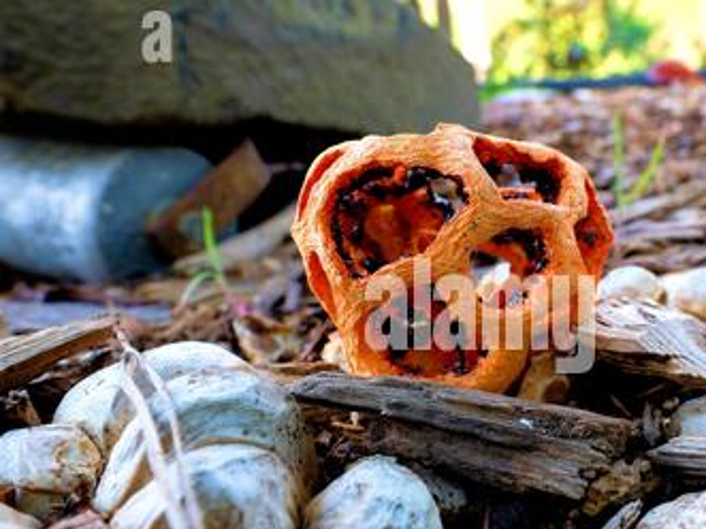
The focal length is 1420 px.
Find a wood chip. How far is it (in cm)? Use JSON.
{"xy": [487, 438], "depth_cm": 32.3}
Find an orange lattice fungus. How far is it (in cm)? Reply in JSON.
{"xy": [442, 246], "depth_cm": 33.3}
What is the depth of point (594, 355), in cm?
35.8
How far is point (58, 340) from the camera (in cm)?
35.8
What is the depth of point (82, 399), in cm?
34.0
